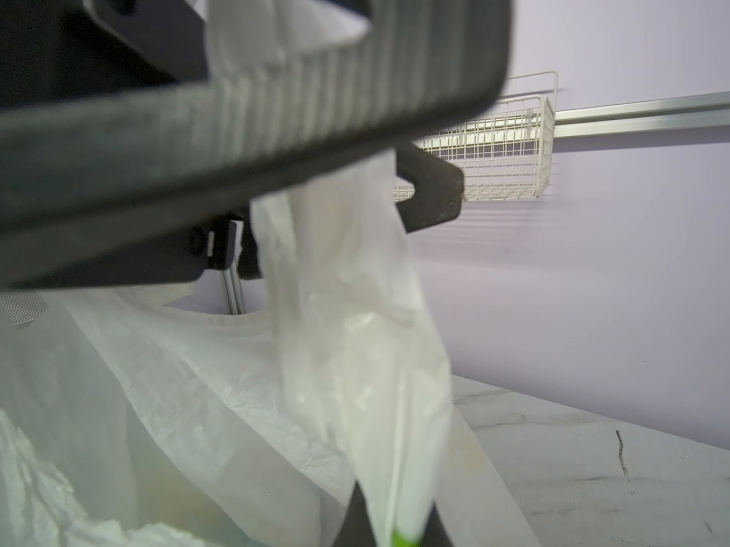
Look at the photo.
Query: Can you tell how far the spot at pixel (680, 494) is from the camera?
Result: Approximately 32.3 cm
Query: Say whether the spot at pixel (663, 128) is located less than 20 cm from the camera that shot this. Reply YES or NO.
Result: NO
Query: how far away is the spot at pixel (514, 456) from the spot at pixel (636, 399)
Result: Approximately 20.6 cm
